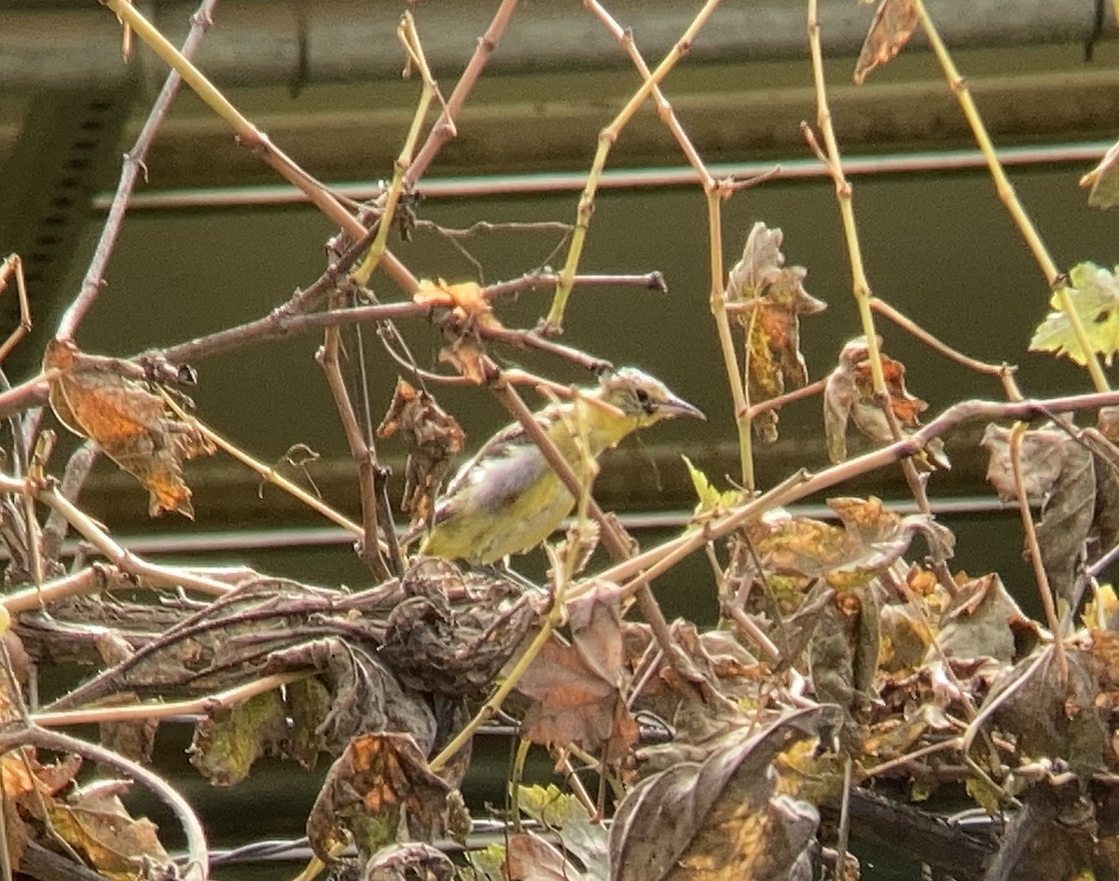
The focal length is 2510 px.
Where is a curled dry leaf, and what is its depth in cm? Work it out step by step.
Location: (771, 320)
Edge pixels: (765, 224), (776, 438)
Size in pixels = √((776 − 765)² + (438 − 224)²) = 214 px
Real size ≈ 8.2 cm
Distance from the camera = focal length × real size / size in pixels = 2510 × 8.2 / 214 = 96.2 cm
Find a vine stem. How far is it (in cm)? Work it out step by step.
Location: (407, 149)
Edge pixels: (366, 283), (410, 15)
Size in pixels = √((410 − 366)² + (283 − 15)²) = 272 px
Real size ≈ 9.1 cm
Distance from the camera = focal length × real size / size in pixels = 2510 × 9.1 / 272 = 84.0 cm
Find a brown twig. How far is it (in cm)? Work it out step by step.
Location: (353, 314)
Edge pixels: (0, 394), (658, 274)
Size in pixels = √((658 − 0)² + (394 − 274)²) = 669 px
Real size ≈ 21.8 cm
Distance from the camera = focal length × real size / size in pixels = 2510 × 21.8 / 669 = 81.8 cm
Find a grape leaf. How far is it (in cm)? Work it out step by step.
Location: (125, 422)
Edge pixels: (47, 347), (192, 508)
Size in pixels = √((192 − 47)² + (508 − 347)²) = 217 px
Real size ≈ 7.1 cm
Distance from the camera = focal length × real size / size in pixels = 2510 × 7.1 / 217 = 82.1 cm
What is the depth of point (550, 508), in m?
1.31
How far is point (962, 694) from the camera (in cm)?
90.8
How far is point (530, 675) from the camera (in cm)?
82.1
